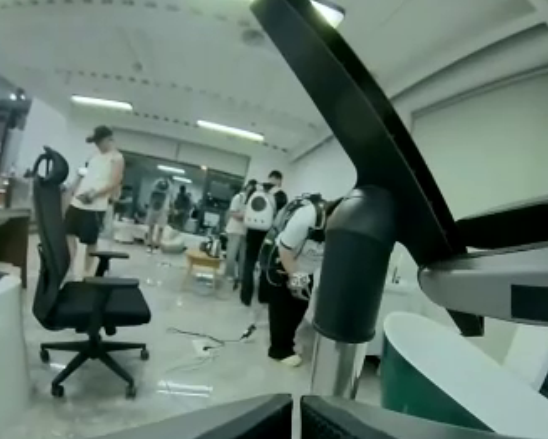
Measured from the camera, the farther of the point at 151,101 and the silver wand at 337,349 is the point at 151,101.
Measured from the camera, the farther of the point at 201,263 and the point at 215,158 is the point at 215,158.
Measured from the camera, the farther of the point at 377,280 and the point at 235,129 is the point at 235,129.
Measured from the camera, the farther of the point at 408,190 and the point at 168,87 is the point at 168,87.
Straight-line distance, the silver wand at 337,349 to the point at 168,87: 4.98 m.
